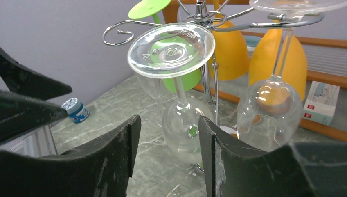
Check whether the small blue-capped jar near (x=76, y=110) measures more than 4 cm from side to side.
yes
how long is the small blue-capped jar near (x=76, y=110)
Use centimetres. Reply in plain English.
I make the small blue-capped jar near (x=76, y=110) about 9 cm.
